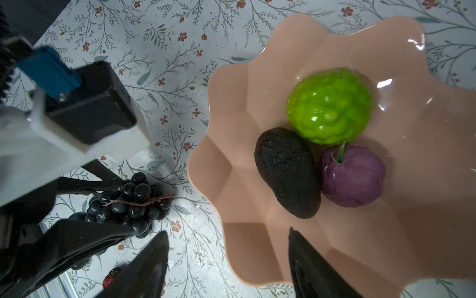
- Hooking the peach fruit bowl located at column 390, row 242 and towing it rightward across the picture would take it which way, away from the centre or toward the centre?
- away from the centre
- Scanning this image left to right, as in English, would you reach the peach fruit bowl located at column 390, row 242 after or before the centre?
- after
